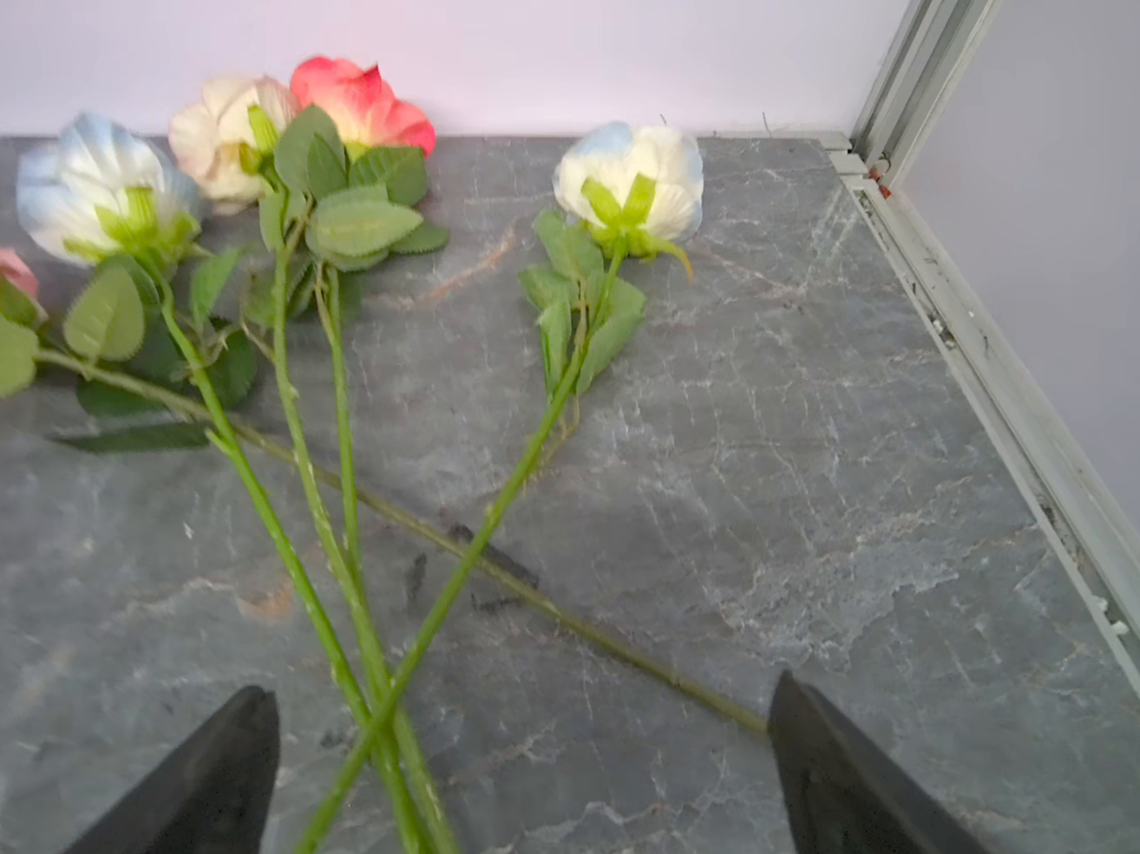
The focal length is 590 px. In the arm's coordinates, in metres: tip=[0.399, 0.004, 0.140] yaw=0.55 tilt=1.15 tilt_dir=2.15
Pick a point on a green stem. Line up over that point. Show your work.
Green stem: at (311, 840)
Going straight down, the gripper lands at: (535, 803)
Gap right in the image ≈ -0.068 m
Gap up in the image ≈ -0.009 m
Image right, in the arm's axes = (cos(yaw), sin(yaw)) = (cos(0.55), sin(0.55)) = (0.853, 0.523)
Image up, in the arm's axes = (-sin(yaw), cos(yaw)) = (-0.523, 0.853)
Move = gap right × image right + gap up × image up = -0.068 × (0.853, 0.523) + (-0.009) × (-0.523, 0.853) = (-0.053, -0.043) m
New position = tip + move = (0.399, 0.004) + (-0.053, -0.043) = (0.346, -0.039) m
Distance to move = √((-0.053)² + (-0.043)²) = 0.068 m
Lined up already (within 0.02 m)? 0.068 ≥ 0.02, so no
